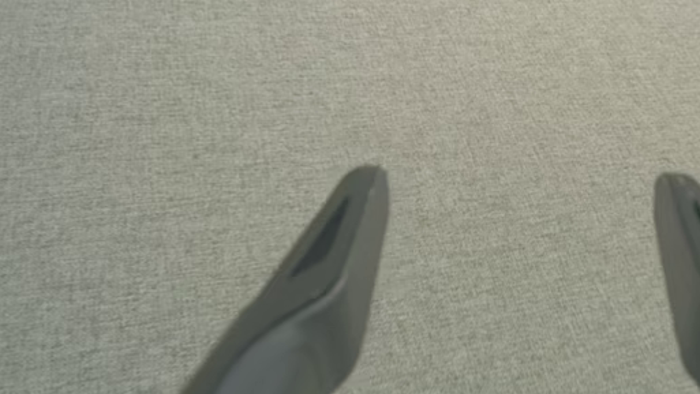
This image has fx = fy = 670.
Estimate how far from the lens the spot at (x=22, y=277) is.
Options: 63mm | 412mm | 220mm | 118mm
220mm
At what distance from the camera does the spot at (x=504, y=74) appear?
Options: 293mm | 172mm
293mm
Please compare the spot at (x=37, y=352) and the spot at (x=100, y=64) and say which is nearer to the camera.
Options: the spot at (x=100, y=64) | the spot at (x=37, y=352)
the spot at (x=37, y=352)
Please tell me the depth of the spot at (x=15, y=52) as seen from the camera.
Options: 179mm | 282mm
282mm
Depth of the spot at (x=633, y=167) from the viewer?
Options: 540mm | 127mm | 262mm | 1114mm
262mm
Where along the depth axis is the spot at (x=292, y=173), counting from the camera?
Options: 250mm | 453mm
250mm
Based on this photo, what's the distance between the spot at (x=22, y=277) and the spot at (x=292, y=173)?
Options: 60mm | 86mm
86mm
